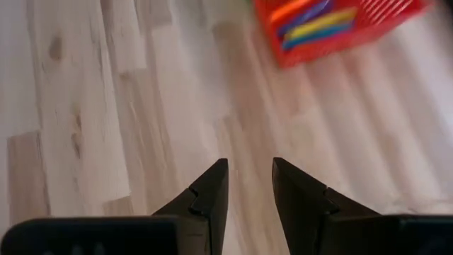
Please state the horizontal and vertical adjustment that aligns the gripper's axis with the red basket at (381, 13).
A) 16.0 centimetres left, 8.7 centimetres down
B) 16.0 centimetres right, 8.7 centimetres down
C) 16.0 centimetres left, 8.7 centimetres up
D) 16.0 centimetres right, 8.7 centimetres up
D) 16.0 centimetres right, 8.7 centimetres up
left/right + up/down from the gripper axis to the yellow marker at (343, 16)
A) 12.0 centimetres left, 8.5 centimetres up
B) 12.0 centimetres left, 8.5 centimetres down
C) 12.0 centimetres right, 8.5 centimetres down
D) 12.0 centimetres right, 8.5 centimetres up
D) 12.0 centimetres right, 8.5 centimetres up
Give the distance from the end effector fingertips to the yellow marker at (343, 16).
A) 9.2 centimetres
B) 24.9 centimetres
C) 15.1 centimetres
B) 24.9 centimetres
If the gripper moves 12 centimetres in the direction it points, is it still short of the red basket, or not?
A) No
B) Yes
B) Yes
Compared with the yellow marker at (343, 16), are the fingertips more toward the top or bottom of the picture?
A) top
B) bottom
B) bottom
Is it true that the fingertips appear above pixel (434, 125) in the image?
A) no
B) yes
A) no
